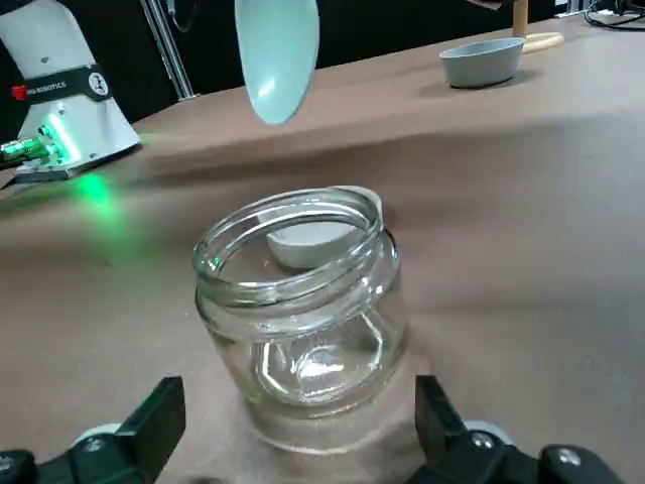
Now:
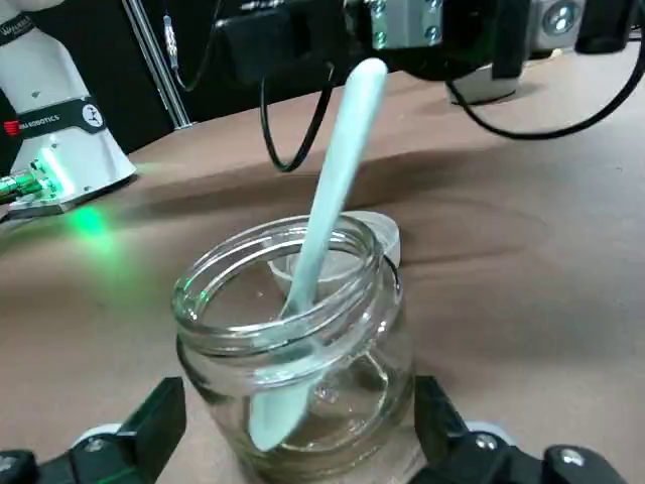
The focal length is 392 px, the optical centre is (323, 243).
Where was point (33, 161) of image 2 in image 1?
[41, 127]
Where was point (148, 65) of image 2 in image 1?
[152, 31]
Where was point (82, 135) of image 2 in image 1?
[88, 103]
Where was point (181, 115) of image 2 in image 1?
[185, 86]
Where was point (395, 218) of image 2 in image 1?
[384, 195]
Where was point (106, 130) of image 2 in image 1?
[111, 99]
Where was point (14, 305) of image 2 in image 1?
[28, 262]
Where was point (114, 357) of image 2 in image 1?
[123, 309]
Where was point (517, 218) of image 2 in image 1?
[494, 199]
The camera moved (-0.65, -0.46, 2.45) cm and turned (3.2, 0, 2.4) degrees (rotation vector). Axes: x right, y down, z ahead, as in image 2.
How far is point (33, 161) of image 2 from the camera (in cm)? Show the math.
Match in image 1: (41, 127)
Lens distortion: small
With the camera's turn undone = (41, 127) rotated by (-3.2, 0, -2.4) degrees = (41, 162)
Shift in x = 41 − 33 = 8 px, too small to triangulate
Depth ≈ 61.6 cm
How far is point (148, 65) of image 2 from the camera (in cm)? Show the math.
Match in image 1: (152, 31)
Lens distortion: small
With the camera's turn undone = (152, 31) rotated by (-3.2, 0, -2.4) degrees = (149, 66)
Shift in x = 149 − 148 = 1 px, too small to triangulate
Depth ≈ 124.8 cm
